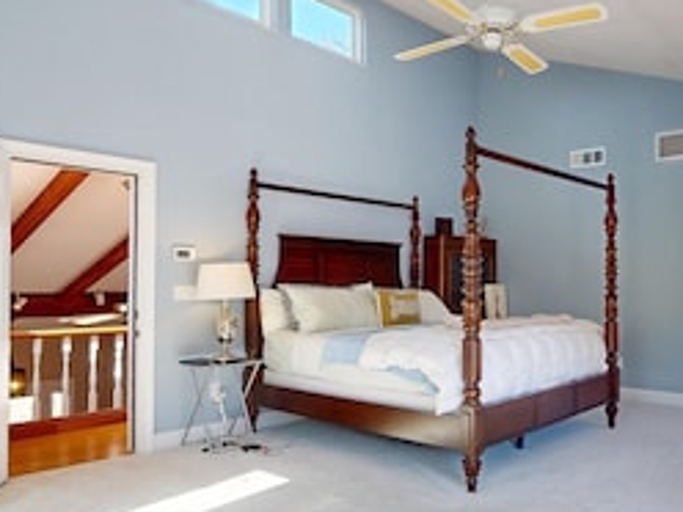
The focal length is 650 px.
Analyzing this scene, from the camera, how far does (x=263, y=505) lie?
11.7ft

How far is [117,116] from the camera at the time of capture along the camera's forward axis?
463cm

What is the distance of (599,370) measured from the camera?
531cm

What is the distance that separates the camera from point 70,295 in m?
7.94

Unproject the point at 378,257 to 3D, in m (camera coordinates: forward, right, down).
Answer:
(6.60, 0.39, 0.03)

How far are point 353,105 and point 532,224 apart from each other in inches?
101

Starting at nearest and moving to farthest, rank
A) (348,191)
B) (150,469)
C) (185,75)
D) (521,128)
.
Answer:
1. (150,469)
2. (185,75)
3. (348,191)
4. (521,128)

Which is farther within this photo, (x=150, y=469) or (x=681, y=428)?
(x=681, y=428)

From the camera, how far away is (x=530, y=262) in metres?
7.43

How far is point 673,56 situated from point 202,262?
14.2 feet

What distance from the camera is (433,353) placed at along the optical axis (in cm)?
400

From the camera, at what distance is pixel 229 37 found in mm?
5322

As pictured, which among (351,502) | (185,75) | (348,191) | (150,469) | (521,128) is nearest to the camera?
(351,502)

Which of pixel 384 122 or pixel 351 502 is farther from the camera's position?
pixel 384 122

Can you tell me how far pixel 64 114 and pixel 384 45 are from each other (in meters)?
3.49

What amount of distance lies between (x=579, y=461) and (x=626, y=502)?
0.85 metres

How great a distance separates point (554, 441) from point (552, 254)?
283 cm

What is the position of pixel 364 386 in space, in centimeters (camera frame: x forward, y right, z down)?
(441, 17, 90)

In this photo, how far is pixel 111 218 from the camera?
7.26m

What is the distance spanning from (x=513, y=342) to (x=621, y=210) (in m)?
3.17

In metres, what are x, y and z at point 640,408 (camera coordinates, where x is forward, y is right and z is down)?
(6.22, 2.91, 1.49)

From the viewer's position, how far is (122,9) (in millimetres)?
4687
